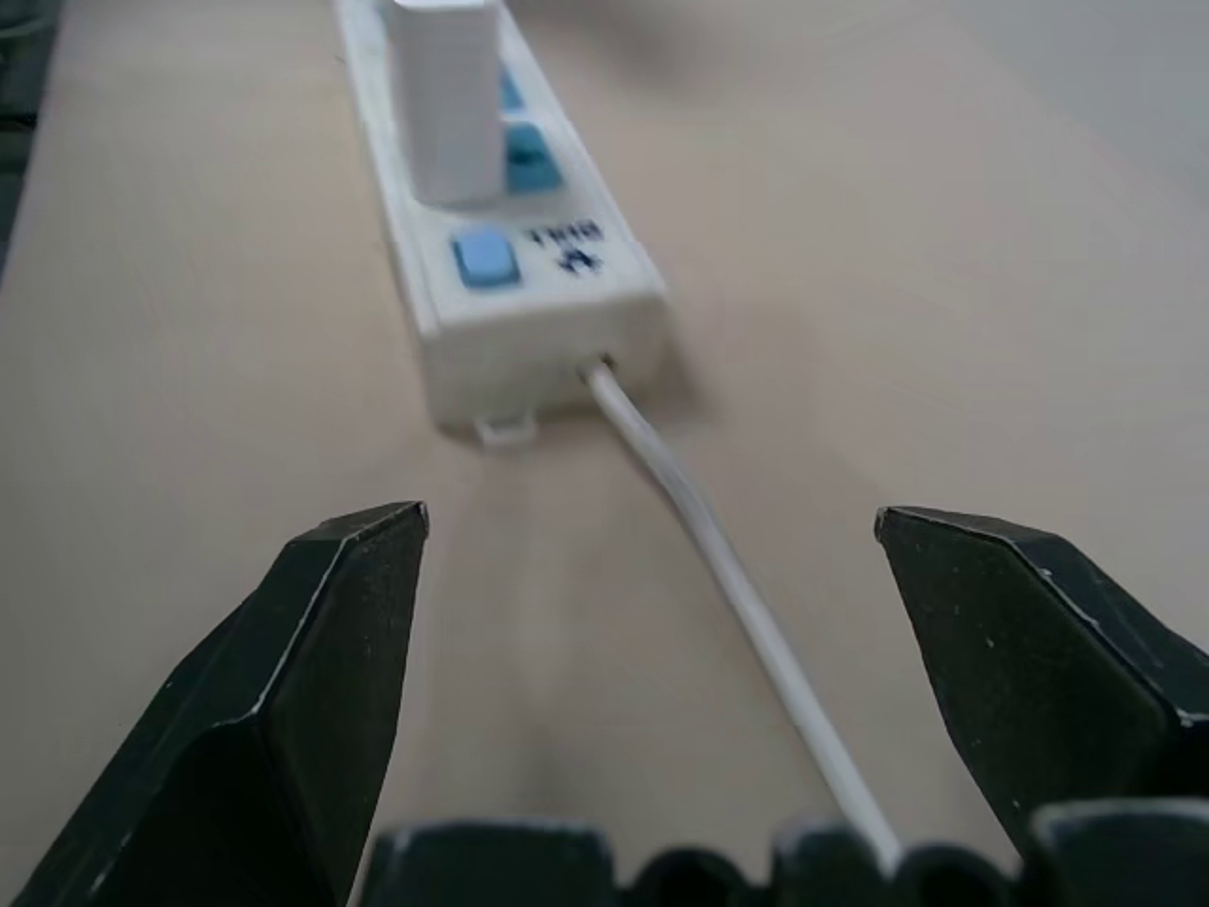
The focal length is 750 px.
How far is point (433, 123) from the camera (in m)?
0.173
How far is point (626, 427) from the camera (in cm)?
18.3
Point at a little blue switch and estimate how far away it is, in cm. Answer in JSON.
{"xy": [484, 259], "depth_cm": 17.2}
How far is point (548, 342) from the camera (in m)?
0.176
